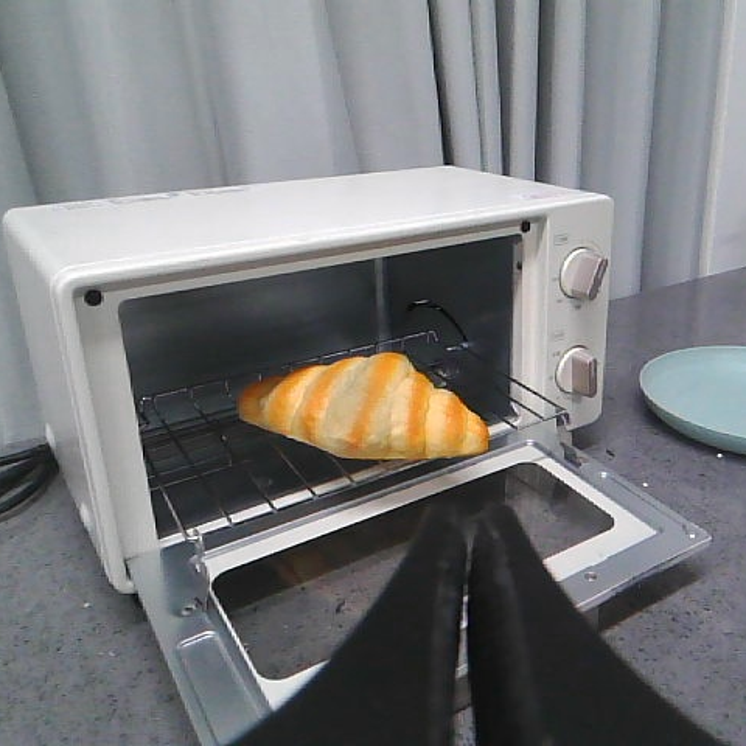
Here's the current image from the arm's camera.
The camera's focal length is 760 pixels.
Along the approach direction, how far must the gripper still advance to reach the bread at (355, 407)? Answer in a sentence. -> Only counting the approach direction, the bread at (355, 407) is forward of the fingertip plane by 30.0 cm.
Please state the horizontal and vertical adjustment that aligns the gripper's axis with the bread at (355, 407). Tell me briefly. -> You'd move 6.1 cm left and 11.7 cm down.
